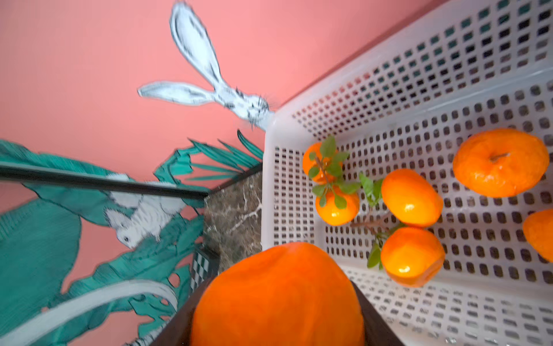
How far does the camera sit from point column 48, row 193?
53 cm
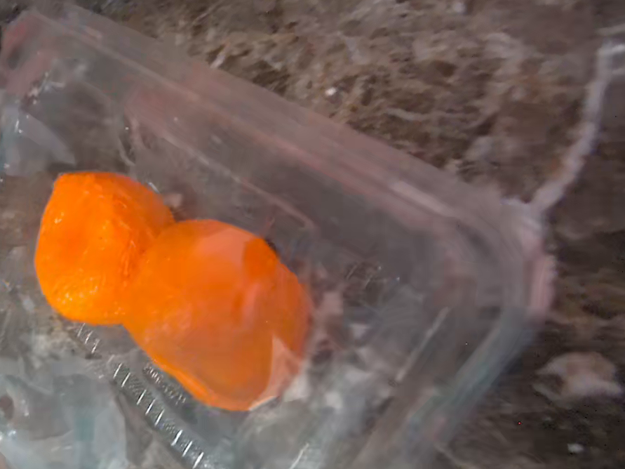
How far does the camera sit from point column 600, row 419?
14 cm
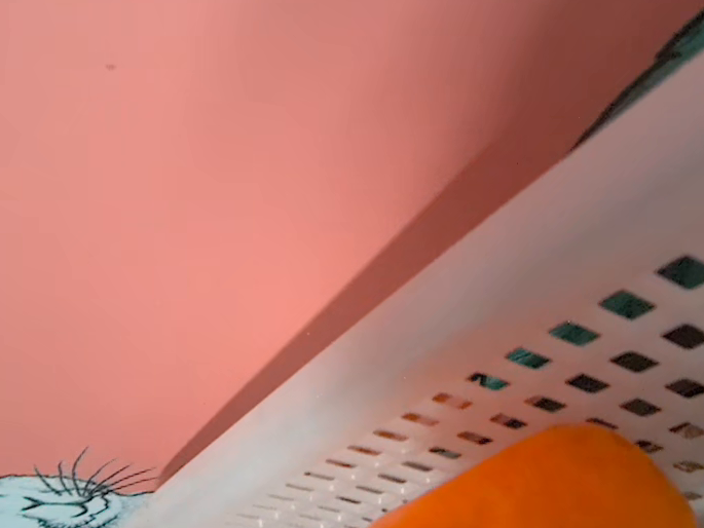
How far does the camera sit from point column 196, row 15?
12 cm
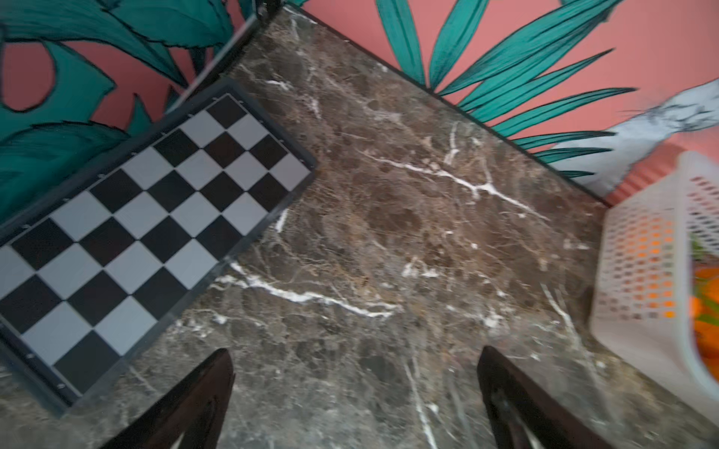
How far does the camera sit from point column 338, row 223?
28 cm
